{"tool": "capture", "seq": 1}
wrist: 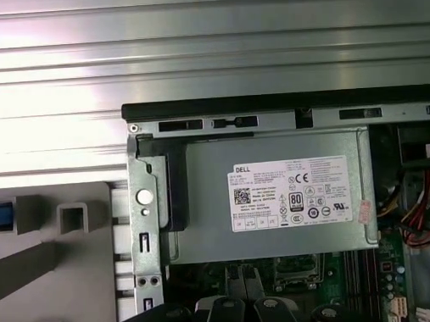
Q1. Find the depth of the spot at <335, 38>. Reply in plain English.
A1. Estimated at 37.8 cm.

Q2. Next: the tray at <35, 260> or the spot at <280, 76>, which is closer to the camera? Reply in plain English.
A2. The closer one is the tray at <35, 260>.

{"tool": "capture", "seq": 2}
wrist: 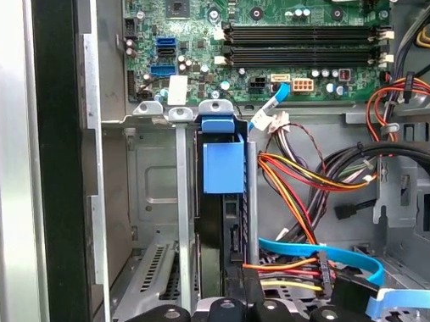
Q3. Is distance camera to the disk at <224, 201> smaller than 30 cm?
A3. Yes.

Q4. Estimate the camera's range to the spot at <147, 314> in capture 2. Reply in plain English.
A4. Close to 10.6 cm.

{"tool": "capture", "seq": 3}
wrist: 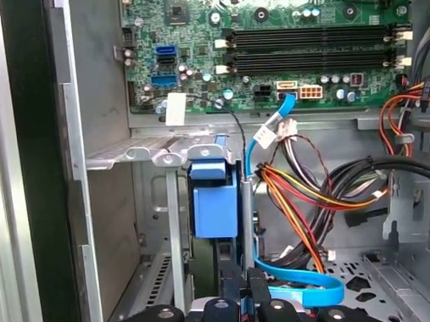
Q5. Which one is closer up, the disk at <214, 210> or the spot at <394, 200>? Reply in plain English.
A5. The disk at <214, 210>, I think.

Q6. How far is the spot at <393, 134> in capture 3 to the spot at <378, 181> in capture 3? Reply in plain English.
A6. Best guess: 4.4 cm.

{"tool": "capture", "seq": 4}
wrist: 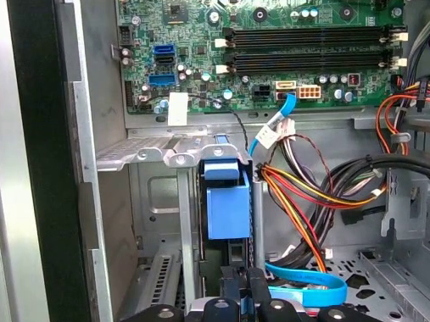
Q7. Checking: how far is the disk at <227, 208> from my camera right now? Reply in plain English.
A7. That's 16.5 cm.

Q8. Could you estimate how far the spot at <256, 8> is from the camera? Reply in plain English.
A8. Depth: 28.0 cm.

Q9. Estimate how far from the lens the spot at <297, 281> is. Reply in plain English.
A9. I'd estimate 22.2 cm.

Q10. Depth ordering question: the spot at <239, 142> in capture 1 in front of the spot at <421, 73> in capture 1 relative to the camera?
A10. Yes.

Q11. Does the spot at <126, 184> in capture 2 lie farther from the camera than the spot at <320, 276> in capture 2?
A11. Yes.

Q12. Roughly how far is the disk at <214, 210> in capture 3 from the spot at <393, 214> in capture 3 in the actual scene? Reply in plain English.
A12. Roughly 17.4 cm.

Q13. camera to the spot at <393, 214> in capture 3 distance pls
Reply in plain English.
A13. Looks like 26.5 cm.

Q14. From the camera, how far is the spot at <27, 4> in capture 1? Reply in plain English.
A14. It's 38.0 cm away.

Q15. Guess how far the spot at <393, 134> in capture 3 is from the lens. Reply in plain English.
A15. Somewhere near 29.0 cm.

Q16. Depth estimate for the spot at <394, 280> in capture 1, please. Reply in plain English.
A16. I'd say 34.7 cm.

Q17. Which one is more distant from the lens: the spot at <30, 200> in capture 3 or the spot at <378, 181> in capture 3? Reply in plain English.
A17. The spot at <378, 181> in capture 3, it's more distant.

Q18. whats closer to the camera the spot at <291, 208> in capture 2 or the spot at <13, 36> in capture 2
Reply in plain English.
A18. That's the spot at <291, 208> in capture 2.

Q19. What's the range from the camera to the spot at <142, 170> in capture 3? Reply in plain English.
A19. The camera is 32.4 cm from the spot at <142, 170> in capture 3.

